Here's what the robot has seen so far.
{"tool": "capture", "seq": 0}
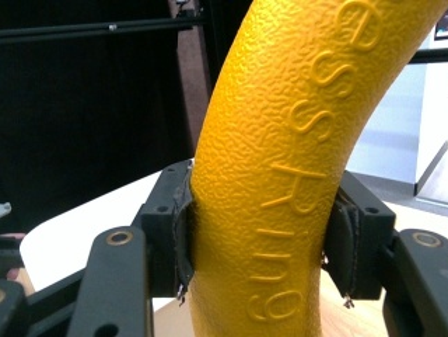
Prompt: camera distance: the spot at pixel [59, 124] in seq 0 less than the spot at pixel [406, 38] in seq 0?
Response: No

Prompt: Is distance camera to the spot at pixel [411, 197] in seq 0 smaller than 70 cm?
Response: No

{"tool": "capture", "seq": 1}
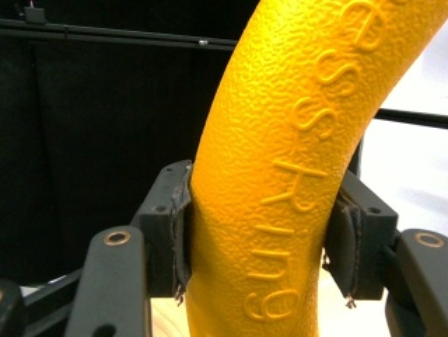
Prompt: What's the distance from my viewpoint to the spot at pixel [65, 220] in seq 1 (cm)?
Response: 105.4 cm

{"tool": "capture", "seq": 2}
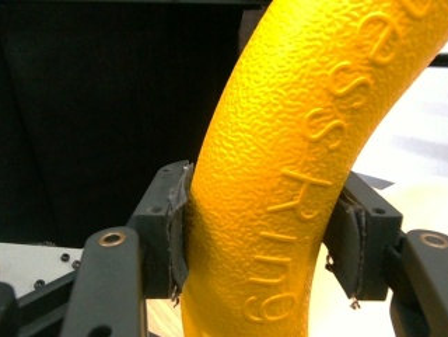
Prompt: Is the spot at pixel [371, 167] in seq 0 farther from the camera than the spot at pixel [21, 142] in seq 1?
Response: Yes

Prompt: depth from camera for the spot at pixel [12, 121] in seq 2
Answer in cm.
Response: 87.3 cm

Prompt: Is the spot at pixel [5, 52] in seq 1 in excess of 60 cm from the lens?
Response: Yes

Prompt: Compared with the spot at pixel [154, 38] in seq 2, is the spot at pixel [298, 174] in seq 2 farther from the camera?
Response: No

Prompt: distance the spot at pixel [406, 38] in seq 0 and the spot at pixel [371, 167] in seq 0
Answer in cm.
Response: 182.0 cm

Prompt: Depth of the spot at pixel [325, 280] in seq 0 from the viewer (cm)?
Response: 36.8 cm

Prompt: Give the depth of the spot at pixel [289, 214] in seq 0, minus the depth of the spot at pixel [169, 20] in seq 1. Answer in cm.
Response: -98.8 cm

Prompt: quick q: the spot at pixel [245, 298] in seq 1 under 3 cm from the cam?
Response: No

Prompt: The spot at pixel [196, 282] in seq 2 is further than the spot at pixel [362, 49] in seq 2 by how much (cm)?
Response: 2.4 cm

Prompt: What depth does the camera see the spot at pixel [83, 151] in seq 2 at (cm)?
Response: 102.9 cm

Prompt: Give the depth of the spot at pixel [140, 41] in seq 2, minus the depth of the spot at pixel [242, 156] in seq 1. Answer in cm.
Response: 95.7 cm

